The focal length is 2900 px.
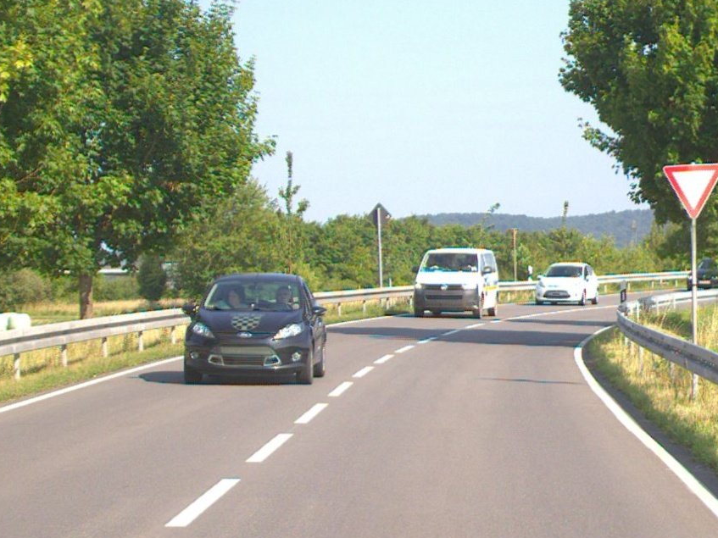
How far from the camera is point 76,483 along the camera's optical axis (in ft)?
66.5

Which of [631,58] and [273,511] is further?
[631,58]

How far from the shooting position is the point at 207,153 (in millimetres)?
59401

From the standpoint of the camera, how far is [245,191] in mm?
60826

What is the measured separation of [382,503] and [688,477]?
347 centimetres

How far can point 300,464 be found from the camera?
2239 centimetres

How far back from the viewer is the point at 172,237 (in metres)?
61.2

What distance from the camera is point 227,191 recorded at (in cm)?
6261

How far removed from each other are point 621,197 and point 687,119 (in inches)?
735

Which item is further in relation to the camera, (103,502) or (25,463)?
(25,463)

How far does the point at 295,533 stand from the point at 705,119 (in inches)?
1549

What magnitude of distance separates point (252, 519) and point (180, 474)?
4.07 m

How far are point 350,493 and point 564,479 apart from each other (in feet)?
6.90

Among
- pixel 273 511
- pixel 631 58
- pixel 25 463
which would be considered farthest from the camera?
pixel 631 58

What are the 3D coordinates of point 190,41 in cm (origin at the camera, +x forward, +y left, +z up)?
(5985, 346, 462)

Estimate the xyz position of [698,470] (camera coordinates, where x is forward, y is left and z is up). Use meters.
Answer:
(21.93, -2.57, -1.52)

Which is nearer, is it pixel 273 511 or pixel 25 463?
pixel 273 511

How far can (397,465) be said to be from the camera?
22.4m

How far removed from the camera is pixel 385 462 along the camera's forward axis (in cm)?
2258

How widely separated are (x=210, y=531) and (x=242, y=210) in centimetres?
4444

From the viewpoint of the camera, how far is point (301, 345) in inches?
1525

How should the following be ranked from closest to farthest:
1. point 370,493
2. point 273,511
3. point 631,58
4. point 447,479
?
1. point 273,511
2. point 370,493
3. point 447,479
4. point 631,58

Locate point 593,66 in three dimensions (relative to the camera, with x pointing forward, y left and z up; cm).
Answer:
(6105, -494, 424)
